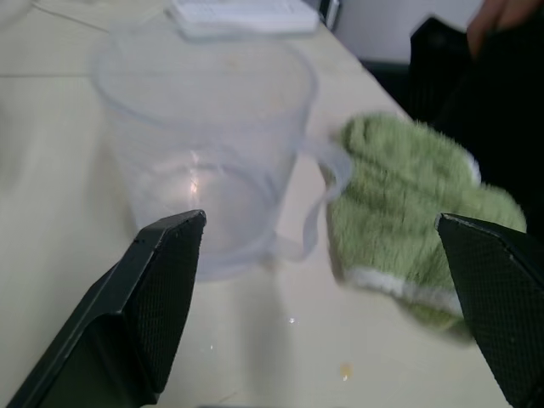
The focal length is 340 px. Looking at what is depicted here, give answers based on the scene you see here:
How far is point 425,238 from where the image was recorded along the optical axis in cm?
20.4

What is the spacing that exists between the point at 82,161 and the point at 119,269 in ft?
0.664

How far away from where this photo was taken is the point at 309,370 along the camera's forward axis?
16.6cm

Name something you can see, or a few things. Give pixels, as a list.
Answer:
- clear cup (205, 162)

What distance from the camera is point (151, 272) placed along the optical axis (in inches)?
2.54

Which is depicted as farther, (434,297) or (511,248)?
(434,297)

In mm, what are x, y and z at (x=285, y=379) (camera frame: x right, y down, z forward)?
(8, 85, 161)

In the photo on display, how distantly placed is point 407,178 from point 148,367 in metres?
0.206

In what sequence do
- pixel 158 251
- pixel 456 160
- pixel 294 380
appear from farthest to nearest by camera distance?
pixel 456 160 → pixel 294 380 → pixel 158 251

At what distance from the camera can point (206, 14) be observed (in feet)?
1.343

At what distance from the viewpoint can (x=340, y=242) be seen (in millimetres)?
215

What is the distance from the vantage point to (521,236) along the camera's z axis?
7.3 cm

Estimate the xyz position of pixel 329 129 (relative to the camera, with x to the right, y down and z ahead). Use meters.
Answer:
(0.056, -0.067, 0.308)

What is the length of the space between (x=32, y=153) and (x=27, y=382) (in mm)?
231

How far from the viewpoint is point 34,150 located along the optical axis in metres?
0.233

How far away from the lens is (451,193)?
22.2 cm

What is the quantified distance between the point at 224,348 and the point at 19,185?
0.165 metres
